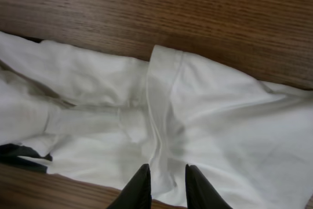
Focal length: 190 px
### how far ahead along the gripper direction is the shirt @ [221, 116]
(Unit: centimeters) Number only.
8.4

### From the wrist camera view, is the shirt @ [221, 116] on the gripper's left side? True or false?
False.

